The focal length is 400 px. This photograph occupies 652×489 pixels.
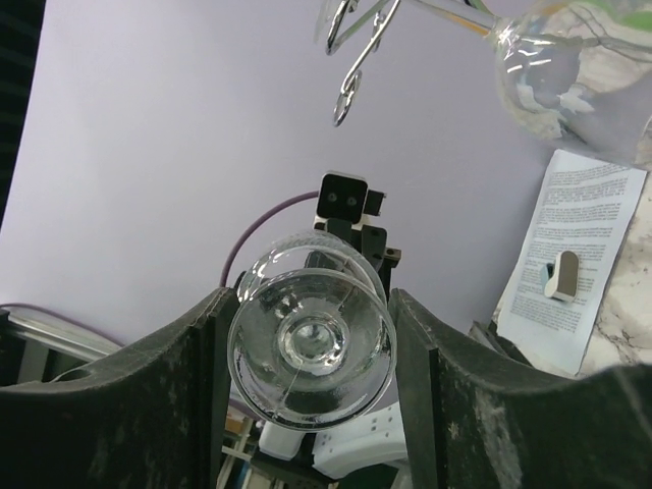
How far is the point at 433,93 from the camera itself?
0.665 meters

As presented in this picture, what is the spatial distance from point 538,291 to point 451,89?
35.4cm

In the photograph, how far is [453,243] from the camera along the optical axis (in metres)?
0.712

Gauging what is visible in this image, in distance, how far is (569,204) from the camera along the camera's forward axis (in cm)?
55.6

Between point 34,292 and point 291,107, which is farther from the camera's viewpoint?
point 34,292

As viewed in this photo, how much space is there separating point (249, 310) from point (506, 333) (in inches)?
22.99

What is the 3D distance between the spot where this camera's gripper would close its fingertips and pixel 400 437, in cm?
38.9

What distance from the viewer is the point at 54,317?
0.782 metres

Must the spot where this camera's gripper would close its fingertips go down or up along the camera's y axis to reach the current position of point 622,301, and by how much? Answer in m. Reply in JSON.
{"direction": "down", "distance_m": 0.036}

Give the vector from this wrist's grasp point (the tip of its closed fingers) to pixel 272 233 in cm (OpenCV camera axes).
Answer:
(-9.6, -4.4, 57.3)

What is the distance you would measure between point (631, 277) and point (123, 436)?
0.493 m

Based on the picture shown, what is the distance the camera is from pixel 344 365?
12.7 centimetres

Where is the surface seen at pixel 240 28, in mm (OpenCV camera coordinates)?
(-148, -369, 665)

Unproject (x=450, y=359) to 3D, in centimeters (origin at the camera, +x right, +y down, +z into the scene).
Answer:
(2.4, 2.2, 8.0)

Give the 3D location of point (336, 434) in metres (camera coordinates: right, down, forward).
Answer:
(0.011, 0.263, 0.558)

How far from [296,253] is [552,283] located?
0.456 metres

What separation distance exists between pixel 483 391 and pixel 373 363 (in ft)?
0.245

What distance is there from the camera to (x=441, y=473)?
0.248 ft

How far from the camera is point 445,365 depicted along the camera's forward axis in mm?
77

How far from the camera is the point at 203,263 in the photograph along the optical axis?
0.749 m

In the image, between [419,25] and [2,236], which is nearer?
[419,25]

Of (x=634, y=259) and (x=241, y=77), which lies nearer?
(x=634, y=259)

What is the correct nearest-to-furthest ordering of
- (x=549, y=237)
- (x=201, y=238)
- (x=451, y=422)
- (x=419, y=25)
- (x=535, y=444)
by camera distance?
(x=535, y=444), (x=451, y=422), (x=549, y=237), (x=419, y=25), (x=201, y=238)

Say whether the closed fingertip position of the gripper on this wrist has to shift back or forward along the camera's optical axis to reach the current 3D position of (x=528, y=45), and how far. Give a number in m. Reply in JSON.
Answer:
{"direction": "forward", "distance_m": 0.024}

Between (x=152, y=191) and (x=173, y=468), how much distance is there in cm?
72.5

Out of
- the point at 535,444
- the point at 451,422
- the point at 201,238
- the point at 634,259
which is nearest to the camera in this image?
the point at 535,444

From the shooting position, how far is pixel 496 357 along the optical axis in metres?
0.083
